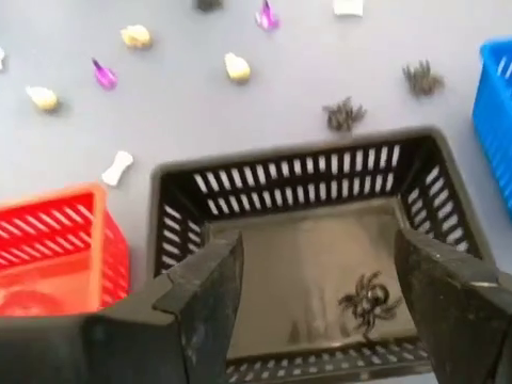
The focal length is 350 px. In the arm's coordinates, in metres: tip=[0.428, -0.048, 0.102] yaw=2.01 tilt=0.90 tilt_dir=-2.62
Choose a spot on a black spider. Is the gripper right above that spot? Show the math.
Black spider: at (369, 301)
Going straight down, the gripper lands at: (320, 315)
Error right in the image ~ 0.027 m
Error up in the image ~ 0.007 m
Image right, in the arm's axes = (cos(yaw), sin(yaw)) = (cos(2.01), sin(2.01)) = (-0.425, 0.905)
Image up, in the arm's axes = (-sin(yaw), cos(yaw)) = (-0.905, -0.425)
Move = error right * image right + error up * image up = 0.027 * (-0.425, 0.905) + 0.007 * (-0.905, -0.425) = (-0.018, 0.021) m
Goal = tip + move = (0.428, -0.048) + (-0.018, 0.021) = (0.410, -0.027) m
Length of the move = sqrt((-0.018)**2 + 0.021**2) = 0.028 m
Lined up (within 0.02 m)? 0.028 >= 0.02, so no
